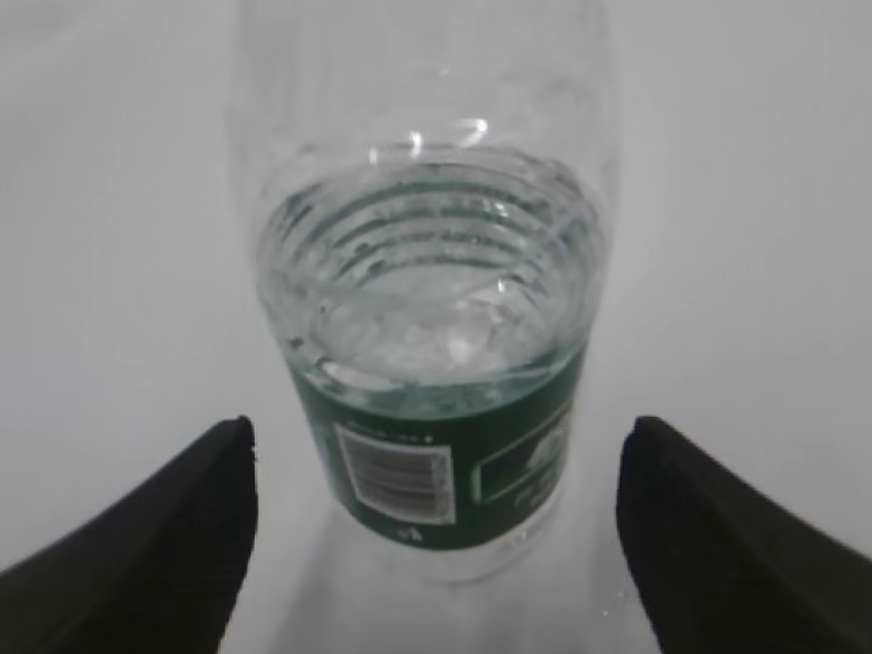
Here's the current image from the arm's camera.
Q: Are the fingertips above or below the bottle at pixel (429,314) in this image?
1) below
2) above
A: 1)
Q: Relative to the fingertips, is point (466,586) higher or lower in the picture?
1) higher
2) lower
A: 2)
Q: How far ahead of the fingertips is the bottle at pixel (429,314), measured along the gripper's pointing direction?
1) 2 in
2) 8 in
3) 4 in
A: 3)
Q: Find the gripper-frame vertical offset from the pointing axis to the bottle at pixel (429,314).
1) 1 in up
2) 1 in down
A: 2)
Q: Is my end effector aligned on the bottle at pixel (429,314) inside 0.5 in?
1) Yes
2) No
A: 2)
